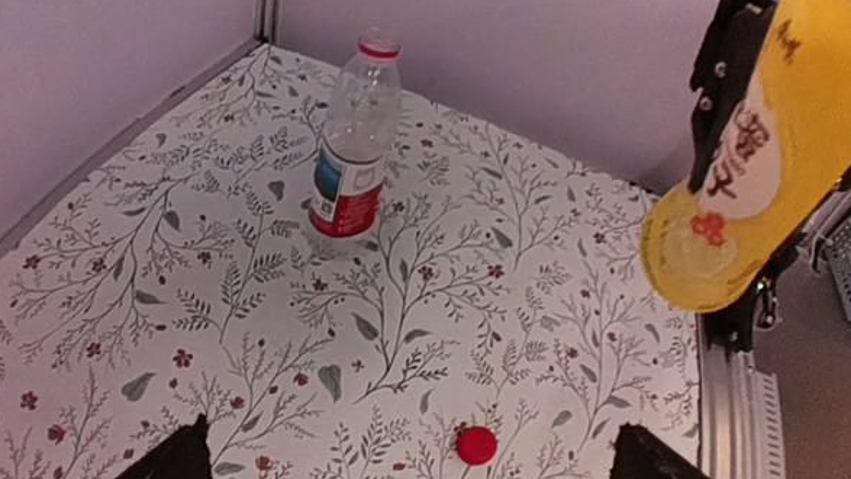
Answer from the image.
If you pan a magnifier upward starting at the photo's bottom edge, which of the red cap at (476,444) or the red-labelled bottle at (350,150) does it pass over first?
the red cap
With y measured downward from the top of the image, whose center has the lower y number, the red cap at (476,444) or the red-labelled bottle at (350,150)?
the red-labelled bottle
